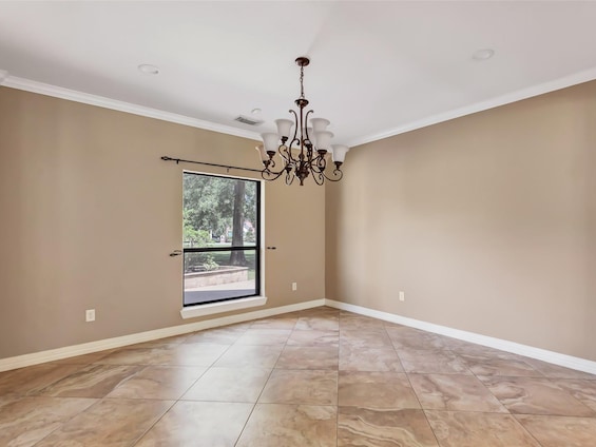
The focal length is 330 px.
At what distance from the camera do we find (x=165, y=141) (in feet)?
12.7

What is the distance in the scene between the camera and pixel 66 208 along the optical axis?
3.28 m

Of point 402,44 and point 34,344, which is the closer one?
point 402,44

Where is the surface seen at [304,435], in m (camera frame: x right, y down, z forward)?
(0.04, 1.27, 1.94)

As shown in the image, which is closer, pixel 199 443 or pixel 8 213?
pixel 199 443

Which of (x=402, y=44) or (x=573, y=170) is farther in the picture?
(x=573, y=170)

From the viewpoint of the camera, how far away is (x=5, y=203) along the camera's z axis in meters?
3.00

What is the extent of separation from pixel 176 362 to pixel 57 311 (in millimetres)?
1247

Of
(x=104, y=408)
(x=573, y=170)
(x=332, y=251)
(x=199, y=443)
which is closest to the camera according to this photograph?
(x=199, y=443)

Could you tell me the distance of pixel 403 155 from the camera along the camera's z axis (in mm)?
4254

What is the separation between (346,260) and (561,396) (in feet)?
9.95

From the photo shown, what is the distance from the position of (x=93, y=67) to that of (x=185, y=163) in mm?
1355

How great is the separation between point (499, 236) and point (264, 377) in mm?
2700

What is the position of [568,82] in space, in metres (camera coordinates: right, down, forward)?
(2.42, -1.26, 2.81)

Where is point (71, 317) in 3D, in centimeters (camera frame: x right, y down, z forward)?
(-220, 92, 328)

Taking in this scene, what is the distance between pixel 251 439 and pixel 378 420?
0.81 m

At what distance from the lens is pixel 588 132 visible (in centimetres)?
273

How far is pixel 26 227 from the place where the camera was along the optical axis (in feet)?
10.1

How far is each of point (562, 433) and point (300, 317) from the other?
10.2ft

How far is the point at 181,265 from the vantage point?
3989 mm

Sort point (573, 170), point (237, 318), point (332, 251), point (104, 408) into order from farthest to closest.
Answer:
point (332, 251) > point (237, 318) > point (573, 170) > point (104, 408)

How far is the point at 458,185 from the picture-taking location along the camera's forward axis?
144 inches

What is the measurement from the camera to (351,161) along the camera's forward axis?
4966mm
